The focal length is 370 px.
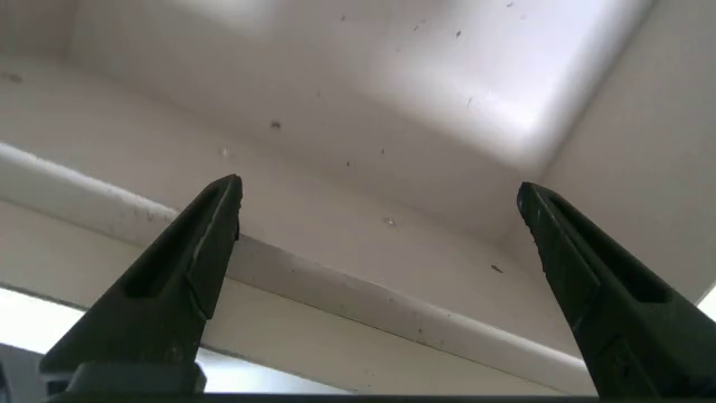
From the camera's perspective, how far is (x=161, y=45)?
0.763ft

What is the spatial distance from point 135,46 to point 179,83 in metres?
0.033

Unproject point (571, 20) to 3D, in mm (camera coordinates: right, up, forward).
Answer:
(138, 115, 233)

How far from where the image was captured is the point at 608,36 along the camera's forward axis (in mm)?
231

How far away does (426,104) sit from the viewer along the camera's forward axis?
0.827ft

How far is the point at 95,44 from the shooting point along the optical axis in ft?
0.754

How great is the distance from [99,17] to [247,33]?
3.54 inches

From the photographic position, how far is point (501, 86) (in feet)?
0.824

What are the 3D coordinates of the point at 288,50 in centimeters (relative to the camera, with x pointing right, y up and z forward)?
(-4.4, 9.7, 23.8)

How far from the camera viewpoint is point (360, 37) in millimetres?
238

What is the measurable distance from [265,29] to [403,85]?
96 mm

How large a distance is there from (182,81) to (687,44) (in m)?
0.287

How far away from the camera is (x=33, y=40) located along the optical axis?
20.4cm

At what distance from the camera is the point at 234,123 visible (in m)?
0.247

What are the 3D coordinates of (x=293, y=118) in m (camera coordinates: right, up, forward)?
(-0.042, 0.056, 0.248)

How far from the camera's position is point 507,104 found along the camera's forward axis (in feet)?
0.835

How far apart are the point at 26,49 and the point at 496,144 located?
0.289m

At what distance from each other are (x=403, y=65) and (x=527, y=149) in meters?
0.108
